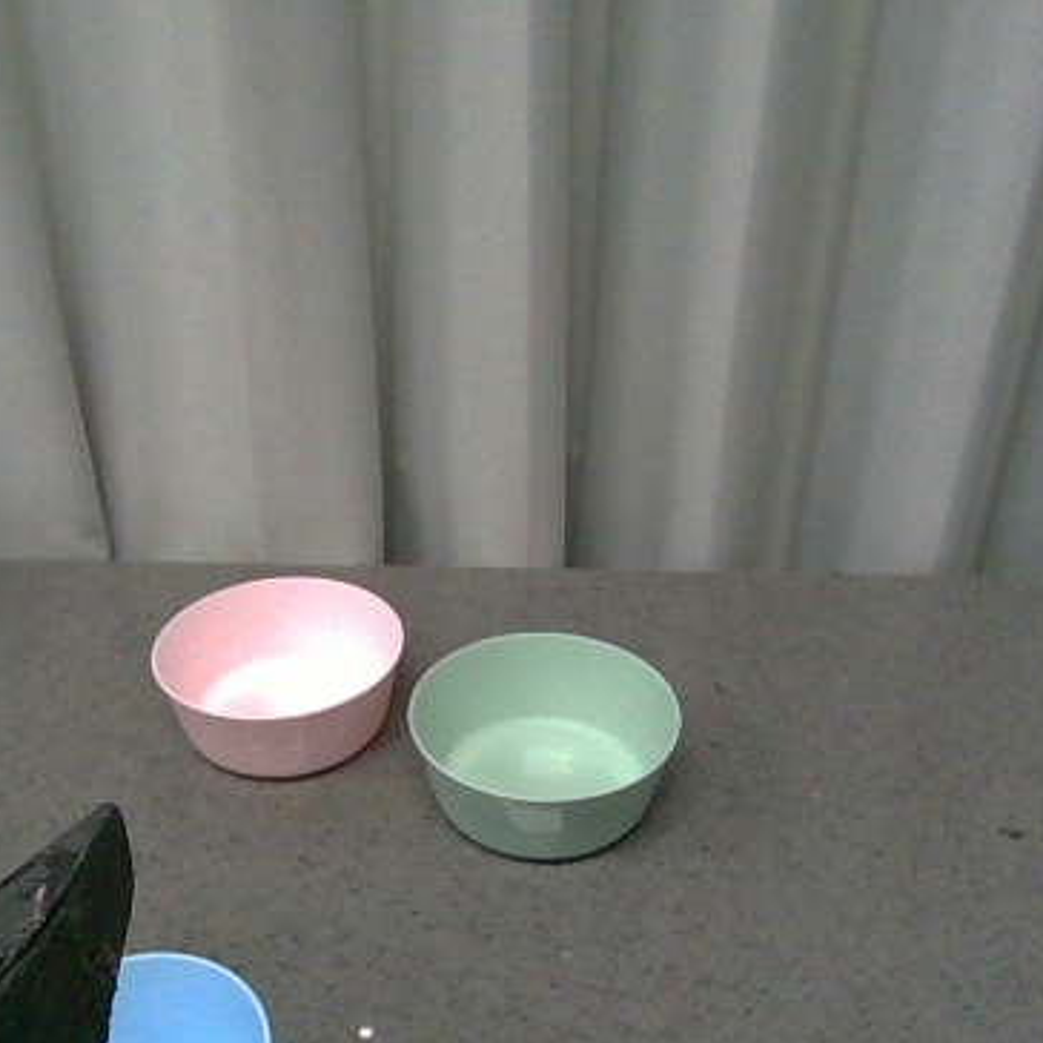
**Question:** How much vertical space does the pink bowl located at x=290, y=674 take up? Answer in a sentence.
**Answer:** Its top is 44 millimetres up.

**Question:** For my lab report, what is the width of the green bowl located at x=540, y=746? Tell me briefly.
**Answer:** 116 millimetres wide.

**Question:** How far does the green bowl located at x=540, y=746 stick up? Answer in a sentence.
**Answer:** I'd say 42 millimetres.

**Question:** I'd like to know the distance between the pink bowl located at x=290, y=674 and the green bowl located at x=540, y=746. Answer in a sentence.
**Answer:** The distance is about 144 millimetres.

